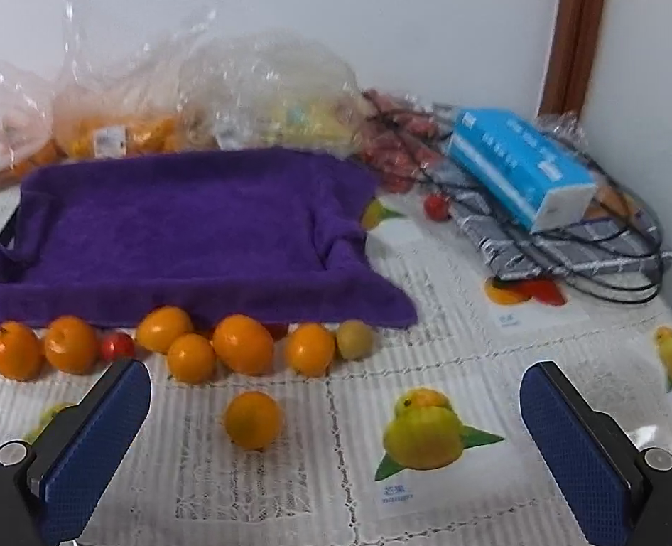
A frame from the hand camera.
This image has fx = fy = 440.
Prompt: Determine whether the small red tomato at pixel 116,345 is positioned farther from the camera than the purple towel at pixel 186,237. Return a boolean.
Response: False

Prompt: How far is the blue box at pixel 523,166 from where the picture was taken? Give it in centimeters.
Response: Maybe 38.4 cm.

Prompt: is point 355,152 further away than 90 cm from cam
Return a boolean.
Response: False

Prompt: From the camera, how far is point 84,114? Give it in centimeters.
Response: I'd estimate 43.8 cm.

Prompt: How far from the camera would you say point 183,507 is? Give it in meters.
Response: Point 183,507 sits about 0.212 m away.

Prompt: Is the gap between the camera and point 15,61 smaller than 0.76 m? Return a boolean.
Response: True

